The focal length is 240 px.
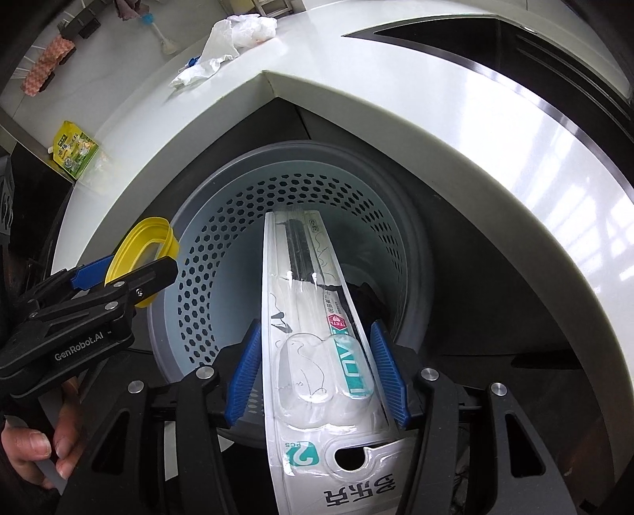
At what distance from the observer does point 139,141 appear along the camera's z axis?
22.0 cm

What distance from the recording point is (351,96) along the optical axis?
0.383ft

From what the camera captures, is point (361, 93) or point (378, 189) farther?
point (378, 189)

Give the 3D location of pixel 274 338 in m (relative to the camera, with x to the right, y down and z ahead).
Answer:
(-0.023, 0.035, 0.121)

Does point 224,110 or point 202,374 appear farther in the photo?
point 224,110

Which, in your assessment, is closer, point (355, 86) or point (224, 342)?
point (355, 86)

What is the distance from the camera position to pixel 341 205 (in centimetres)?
26.3

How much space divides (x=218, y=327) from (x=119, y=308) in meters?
0.223

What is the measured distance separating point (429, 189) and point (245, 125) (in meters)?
0.193

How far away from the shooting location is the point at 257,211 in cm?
28.9

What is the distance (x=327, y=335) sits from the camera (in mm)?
122

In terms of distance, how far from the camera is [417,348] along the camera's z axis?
0.424 feet

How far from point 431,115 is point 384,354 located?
0.117m

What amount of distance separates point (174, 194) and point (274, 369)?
222mm

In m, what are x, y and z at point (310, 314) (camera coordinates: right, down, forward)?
(-0.005, 0.024, 0.132)

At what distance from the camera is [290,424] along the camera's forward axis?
8.6cm

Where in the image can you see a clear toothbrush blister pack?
[312, 317]

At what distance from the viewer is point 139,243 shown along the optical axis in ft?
0.536
